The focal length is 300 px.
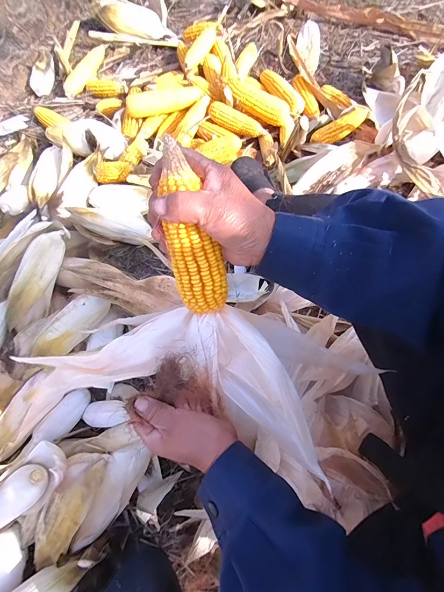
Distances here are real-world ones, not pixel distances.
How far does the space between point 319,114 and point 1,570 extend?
1.194 m

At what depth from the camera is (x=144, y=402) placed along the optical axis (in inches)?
12.72

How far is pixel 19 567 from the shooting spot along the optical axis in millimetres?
496

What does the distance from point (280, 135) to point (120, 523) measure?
0.932 m

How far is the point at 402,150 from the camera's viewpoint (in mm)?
671

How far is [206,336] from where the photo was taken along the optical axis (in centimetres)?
32.8

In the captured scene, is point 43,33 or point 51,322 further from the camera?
point 43,33

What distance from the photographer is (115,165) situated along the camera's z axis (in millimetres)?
727

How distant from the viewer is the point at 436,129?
27.73 inches

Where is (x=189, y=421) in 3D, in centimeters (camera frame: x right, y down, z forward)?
(-3.3, 12.7, 30.6)

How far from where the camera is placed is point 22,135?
31.59 inches

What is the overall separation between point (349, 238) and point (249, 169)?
50.8 centimetres

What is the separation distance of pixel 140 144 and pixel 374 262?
720 mm

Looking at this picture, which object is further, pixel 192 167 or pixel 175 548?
pixel 175 548

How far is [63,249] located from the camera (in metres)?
0.606

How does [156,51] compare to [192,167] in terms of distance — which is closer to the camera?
[192,167]

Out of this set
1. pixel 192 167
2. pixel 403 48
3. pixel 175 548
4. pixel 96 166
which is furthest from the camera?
pixel 403 48

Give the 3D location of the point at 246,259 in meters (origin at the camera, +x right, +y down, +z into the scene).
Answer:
(0.023, -0.035, 0.285)

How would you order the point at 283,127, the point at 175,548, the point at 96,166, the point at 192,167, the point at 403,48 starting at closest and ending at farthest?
the point at 192,167 < the point at 175,548 < the point at 96,166 < the point at 283,127 < the point at 403,48

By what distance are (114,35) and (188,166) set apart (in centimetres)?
104.0

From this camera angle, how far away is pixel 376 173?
71.1 cm

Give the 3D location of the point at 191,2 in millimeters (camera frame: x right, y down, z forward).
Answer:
(-107, -1016, 1050)

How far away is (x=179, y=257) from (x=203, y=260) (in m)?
0.022
